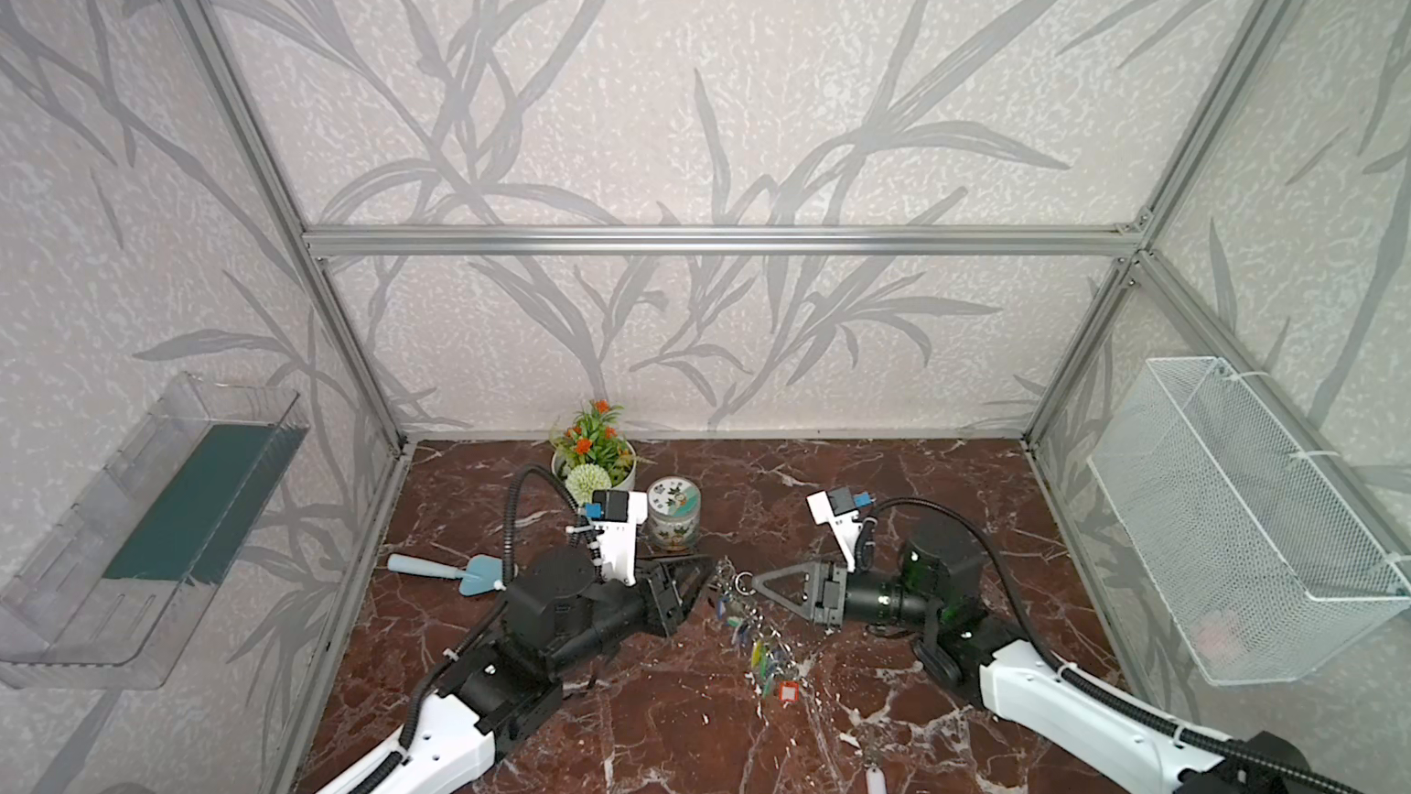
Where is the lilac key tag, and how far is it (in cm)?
(877, 786), 84.9 cm
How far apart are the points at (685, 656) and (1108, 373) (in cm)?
82.0
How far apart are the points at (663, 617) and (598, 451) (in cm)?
43.5
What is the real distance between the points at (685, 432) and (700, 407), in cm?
6.1
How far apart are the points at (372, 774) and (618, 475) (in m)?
0.609
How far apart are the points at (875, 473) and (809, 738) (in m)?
0.500
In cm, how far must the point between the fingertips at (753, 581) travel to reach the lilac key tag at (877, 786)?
33.4
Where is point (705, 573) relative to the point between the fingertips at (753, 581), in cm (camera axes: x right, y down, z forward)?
-5.4, -1.4, -4.4
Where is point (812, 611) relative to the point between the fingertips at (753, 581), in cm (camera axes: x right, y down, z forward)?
5.8, 2.6, -3.8
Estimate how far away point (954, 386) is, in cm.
121.8
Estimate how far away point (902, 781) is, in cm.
85.3
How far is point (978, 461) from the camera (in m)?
1.215
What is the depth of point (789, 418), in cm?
126.6
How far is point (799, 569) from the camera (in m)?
0.718
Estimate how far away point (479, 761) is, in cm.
52.5
